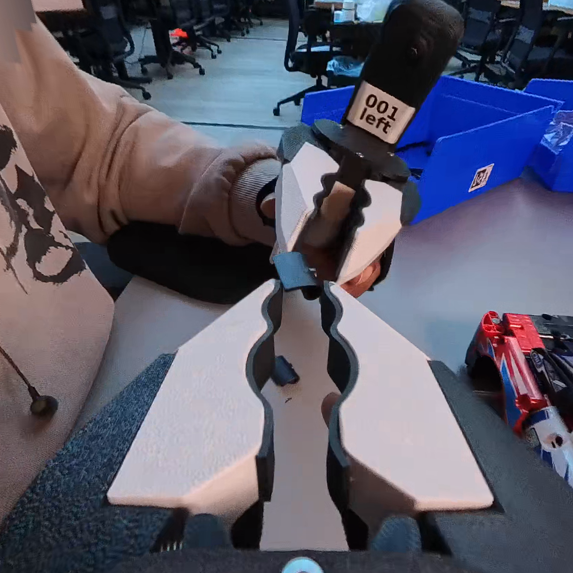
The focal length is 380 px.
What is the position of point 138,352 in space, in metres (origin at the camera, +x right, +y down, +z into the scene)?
(-0.113, 0.053, 0.294)

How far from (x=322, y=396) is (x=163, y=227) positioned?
0.26 meters

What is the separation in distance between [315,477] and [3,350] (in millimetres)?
192

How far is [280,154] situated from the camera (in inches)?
8.61

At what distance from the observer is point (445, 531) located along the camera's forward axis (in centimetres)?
5.5

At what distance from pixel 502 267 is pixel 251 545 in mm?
349

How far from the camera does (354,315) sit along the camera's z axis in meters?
0.11

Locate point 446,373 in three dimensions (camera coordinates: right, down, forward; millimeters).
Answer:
(39, 22, 87)

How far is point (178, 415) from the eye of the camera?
0.255 feet

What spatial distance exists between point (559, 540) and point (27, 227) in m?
0.32

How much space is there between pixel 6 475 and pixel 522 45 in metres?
3.86

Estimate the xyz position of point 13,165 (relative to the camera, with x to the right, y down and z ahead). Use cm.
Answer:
(-18.8, -8.1, 28.1)

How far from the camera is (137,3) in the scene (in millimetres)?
4118

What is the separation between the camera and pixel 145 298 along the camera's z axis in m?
0.34

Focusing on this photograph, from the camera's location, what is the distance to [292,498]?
0.668 feet

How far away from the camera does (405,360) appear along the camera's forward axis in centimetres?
9.2

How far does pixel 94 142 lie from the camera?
1.231ft
